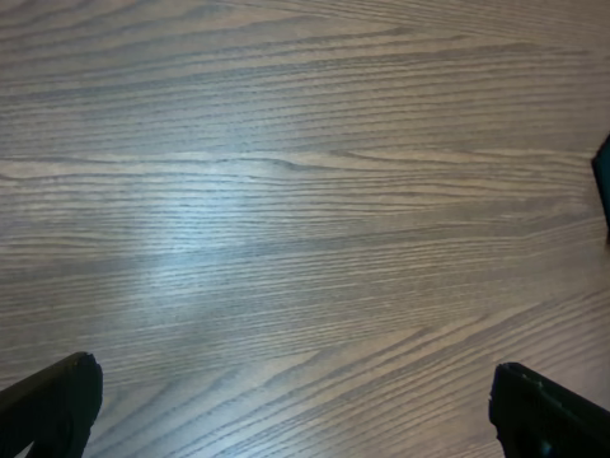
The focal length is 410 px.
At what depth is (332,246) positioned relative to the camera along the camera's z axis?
347 mm

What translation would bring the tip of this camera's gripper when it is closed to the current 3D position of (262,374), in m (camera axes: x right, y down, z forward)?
(-0.031, 0.078, 0.222)

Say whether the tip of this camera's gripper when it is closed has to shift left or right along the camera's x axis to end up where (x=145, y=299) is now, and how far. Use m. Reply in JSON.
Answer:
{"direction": "left", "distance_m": 0.110}

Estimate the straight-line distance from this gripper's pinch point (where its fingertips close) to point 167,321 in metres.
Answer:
0.223

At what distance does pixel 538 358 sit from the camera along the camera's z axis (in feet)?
1.409

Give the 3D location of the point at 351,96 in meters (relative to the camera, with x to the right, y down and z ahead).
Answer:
(0.041, -0.117, 0.365)

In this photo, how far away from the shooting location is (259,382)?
31.6cm

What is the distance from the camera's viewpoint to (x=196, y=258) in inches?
11.96

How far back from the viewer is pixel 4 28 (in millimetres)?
266

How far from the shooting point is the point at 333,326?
343 millimetres

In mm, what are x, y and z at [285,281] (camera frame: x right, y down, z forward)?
(-16, 42, 329)

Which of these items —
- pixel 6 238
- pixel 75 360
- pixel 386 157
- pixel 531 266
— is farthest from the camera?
pixel 531 266

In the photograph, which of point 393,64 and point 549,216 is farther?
point 549,216

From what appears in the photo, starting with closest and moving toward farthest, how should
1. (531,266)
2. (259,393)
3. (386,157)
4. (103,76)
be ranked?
(103,76) → (259,393) → (386,157) → (531,266)

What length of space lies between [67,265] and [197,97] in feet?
0.496

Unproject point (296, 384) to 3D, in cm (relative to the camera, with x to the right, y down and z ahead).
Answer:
(-0.7, 12.4, 32.7)

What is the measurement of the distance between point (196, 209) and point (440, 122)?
24.8 cm

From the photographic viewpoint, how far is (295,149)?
34.0cm

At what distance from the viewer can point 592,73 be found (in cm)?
49.8

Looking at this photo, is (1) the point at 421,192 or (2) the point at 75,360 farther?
(1) the point at 421,192

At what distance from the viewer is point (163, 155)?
300 mm

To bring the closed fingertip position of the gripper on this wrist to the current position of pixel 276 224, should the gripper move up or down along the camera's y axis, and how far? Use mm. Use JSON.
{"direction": "up", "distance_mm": 37}

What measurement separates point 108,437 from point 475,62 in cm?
46.3

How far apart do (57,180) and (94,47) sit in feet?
0.319

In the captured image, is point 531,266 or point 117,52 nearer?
point 117,52

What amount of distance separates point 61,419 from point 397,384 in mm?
326

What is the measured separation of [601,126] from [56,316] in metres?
0.597
